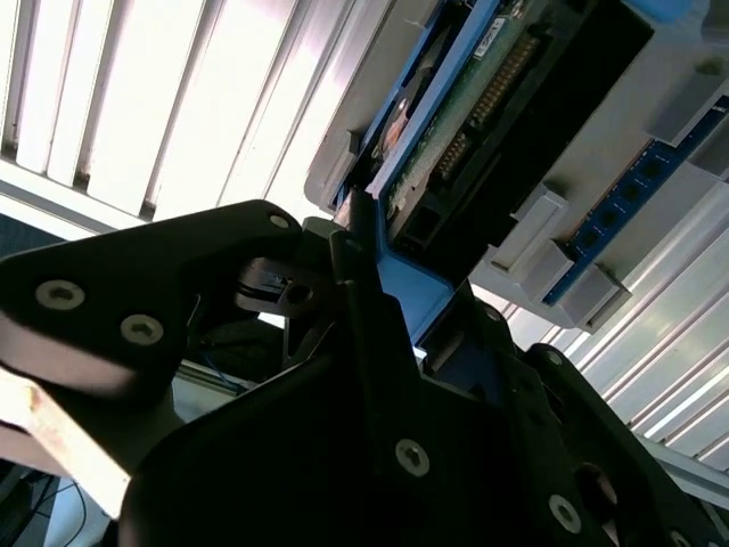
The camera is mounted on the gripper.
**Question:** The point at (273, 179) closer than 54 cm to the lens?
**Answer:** yes

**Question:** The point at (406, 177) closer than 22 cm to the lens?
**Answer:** yes

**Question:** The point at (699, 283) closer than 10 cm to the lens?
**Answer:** no

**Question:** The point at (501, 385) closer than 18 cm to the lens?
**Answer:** yes

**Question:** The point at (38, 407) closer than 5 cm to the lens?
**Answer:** no

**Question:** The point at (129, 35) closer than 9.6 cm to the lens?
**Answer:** no

